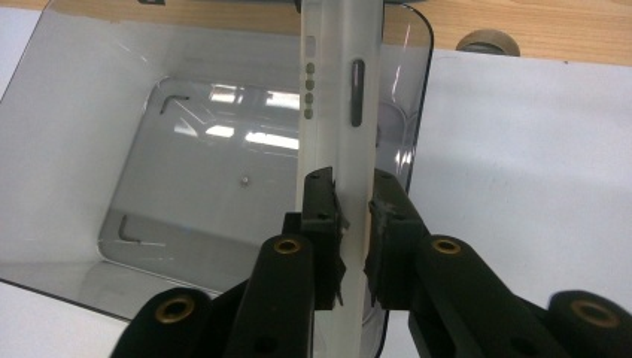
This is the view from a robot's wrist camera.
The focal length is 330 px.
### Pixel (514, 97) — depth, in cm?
The depth is 23.4 cm.

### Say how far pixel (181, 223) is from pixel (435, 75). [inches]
Approximately 9.0 in.

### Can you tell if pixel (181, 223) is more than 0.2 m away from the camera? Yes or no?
yes

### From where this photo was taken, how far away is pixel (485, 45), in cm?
26.8 cm or so.

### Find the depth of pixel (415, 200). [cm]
Around 22.8 cm.

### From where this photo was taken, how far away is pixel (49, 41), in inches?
Depth: 7.9 in.

